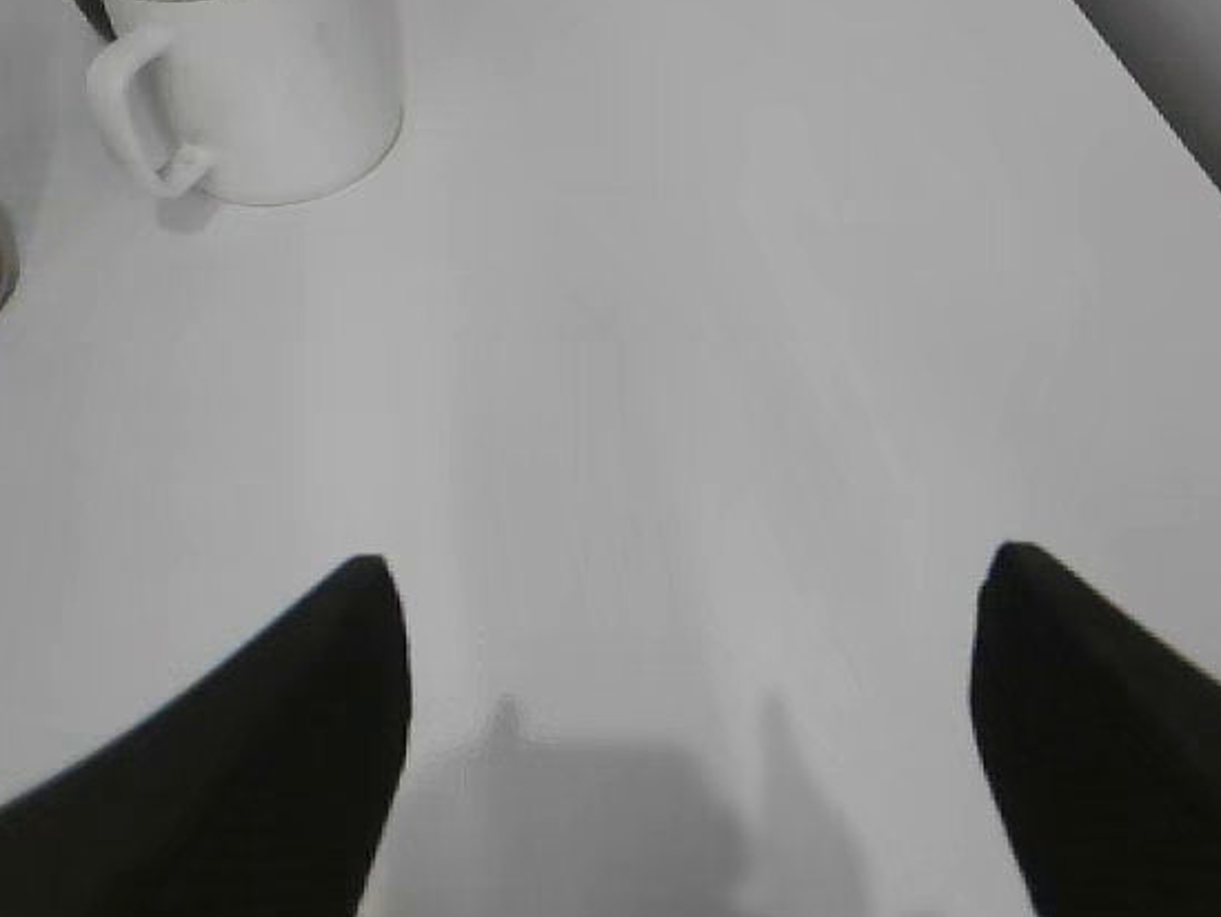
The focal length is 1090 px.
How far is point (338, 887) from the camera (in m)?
0.10
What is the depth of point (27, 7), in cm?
49.2
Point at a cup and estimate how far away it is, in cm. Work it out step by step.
Pixel: (254, 43)
Endpoints: (96, 59), (394, 59)
Size in pixels = 394 - 96 = 298 px
Physical size ~ 10.3 cm
Depth = focal length * physical size / size in pixels = 1090 * 10.3 / 298 = 37.7 cm
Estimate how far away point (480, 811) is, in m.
0.28
